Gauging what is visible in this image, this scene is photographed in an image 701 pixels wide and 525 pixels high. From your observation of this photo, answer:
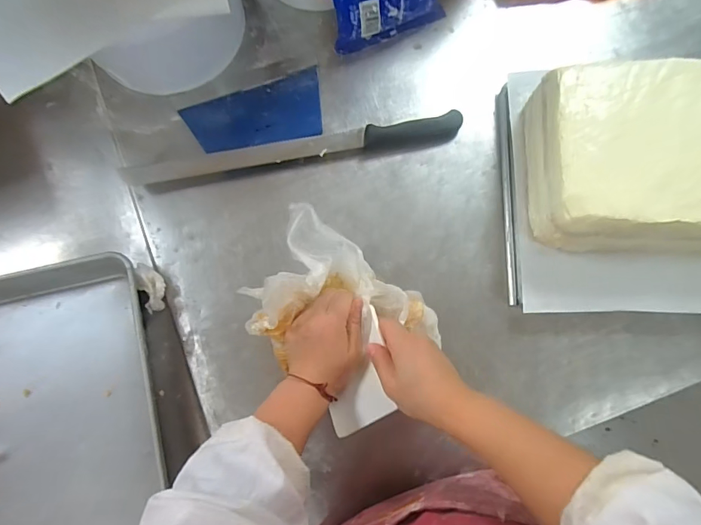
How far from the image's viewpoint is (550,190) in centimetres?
43.8

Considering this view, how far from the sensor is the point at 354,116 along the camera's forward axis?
1.751ft

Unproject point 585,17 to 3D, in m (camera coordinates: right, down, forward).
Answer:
(0.303, -0.316, 0.556)

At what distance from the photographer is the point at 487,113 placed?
0.534 meters

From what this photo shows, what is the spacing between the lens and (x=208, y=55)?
0.533m

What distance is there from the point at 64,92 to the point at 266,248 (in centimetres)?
32.0

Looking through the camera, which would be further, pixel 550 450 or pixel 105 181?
pixel 105 181

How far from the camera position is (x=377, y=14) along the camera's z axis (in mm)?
507

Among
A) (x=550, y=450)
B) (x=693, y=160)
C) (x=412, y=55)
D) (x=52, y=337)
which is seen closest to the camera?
(x=550, y=450)

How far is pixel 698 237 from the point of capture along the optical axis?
42.6cm

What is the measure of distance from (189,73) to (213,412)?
413mm

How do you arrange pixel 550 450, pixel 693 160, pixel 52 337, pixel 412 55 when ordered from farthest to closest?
pixel 412 55
pixel 52 337
pixel 693 160
pixel 550 450

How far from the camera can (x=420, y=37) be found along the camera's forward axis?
0.551m

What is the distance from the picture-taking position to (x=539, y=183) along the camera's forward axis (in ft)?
1.502

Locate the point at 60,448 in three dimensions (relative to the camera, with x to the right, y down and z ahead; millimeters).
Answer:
(-322, 207, 468)

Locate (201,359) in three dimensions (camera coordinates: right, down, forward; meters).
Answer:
(-0.171, 0.111, 0.486)

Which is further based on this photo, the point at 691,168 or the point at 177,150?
the point at 177,150

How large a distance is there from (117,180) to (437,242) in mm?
395

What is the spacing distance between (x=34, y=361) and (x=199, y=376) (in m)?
0.188

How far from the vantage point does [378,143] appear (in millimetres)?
519

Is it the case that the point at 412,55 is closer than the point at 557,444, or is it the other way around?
the point at 557,444

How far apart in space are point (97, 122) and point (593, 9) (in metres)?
0.643

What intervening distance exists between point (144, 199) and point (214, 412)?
0.861 ft
